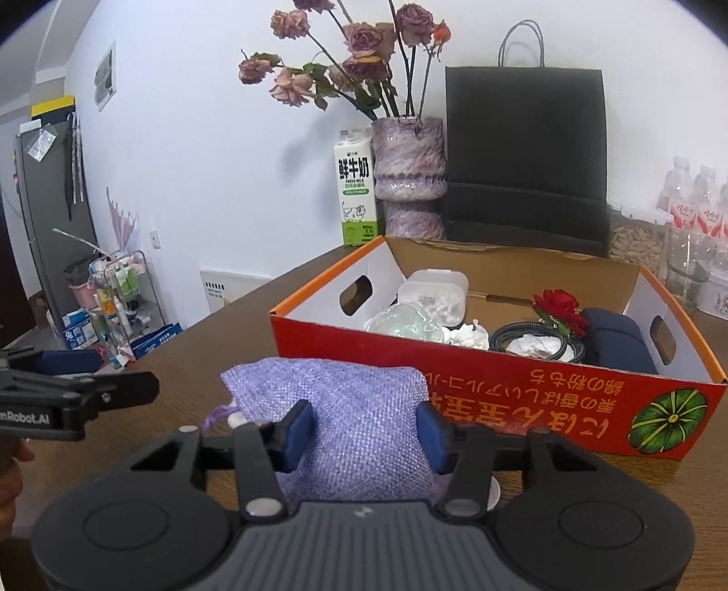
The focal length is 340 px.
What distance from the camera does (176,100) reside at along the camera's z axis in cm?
87.1

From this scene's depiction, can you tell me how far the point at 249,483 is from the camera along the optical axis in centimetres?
6.2

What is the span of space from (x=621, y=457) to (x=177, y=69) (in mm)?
1474

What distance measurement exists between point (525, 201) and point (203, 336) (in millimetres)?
491

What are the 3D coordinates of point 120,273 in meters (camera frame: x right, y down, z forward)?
(-1.155, -0.258, 1.277)

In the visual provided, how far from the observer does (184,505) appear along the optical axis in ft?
0.166

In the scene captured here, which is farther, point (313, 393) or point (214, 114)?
point (214, 114)

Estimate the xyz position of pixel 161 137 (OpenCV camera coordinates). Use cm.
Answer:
(-80.8, -75.5, 100.2)

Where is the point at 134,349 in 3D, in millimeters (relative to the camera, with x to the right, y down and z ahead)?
(-1183, 109, 1442)

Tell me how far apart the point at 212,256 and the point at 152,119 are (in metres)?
0.694

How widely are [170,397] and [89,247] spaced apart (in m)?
2.406

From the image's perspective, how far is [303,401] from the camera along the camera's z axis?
128mm

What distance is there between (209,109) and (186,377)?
0.953 metres

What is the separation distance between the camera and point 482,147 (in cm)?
44.4

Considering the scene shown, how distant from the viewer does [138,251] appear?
1412 mm

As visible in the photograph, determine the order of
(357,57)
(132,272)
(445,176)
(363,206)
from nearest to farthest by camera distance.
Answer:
(357,57) → (445,176) → (363,206) → (132,272)

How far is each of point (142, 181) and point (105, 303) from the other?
70.2 cm

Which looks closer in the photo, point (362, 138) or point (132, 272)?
point (362, 138)

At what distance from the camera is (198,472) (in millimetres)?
69

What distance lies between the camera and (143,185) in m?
1.212

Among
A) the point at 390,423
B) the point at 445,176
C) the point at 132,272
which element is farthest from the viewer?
the point at 132,272

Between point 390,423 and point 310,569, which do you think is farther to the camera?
point 390,423

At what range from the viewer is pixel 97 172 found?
4.867 feet
